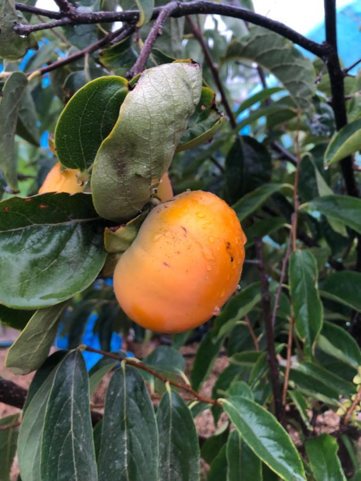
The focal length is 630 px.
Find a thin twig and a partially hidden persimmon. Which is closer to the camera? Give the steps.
Thin twig: at (269, 332), depth ≈ 51.3 cm
Partially hidden persimmon: at (182, 263), depth ≈ 33.1 cm
Comparison: 33.1 < 51.3
Answer: partially hidden persimmon
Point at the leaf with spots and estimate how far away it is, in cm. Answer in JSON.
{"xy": [144, 139], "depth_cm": 31.0}
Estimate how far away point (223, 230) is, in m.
0.34
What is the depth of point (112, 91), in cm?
31.9
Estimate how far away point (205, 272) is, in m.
0.33
